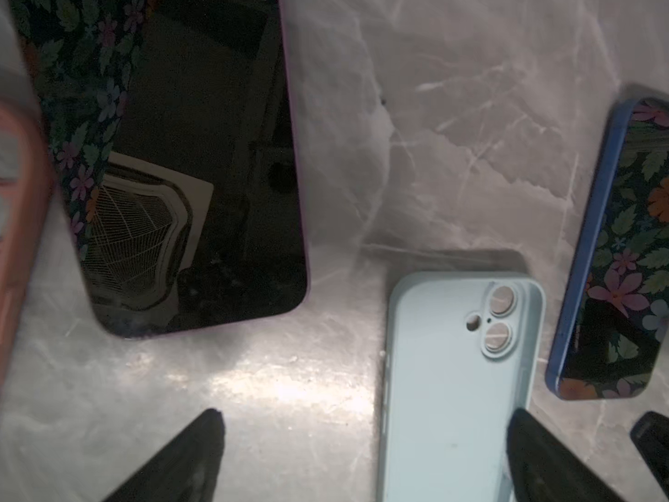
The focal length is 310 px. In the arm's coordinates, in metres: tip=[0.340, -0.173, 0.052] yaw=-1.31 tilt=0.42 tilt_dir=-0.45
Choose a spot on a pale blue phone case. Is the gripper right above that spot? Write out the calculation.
Pale blue phone case: at (445, 392)
Spot straight below the gripper: (336, 360)
Offset right in the picture: about 0.054 m
Offset up in the picture: about -0.023 m
Picture right, in the arm's axes = (cos(yaw), sin(yaw)) = (cos(-1.31), sin(-1.31)) = (0.258, -0.966)
Picture up, in the arm's axes = (-sin(yaw), cos(yaw)) = (0.966, 0.258)
Move = offset right * picture right + offset up * picture up = 0.054 * (0.258, -0.966) + (-0.023) * (0.966, 0.258) = (-0.008, -0.058) m
Target = tip + move = (0.340, -0.173) + (-0.008, -0.058) = (0.332, -0.231) m
Length of the move = sqrt((-0.008)^2 + (-0.058)^2) = 0.059 m
Lined up (within 0.02 m)? 0.059 >= 0.02, so no
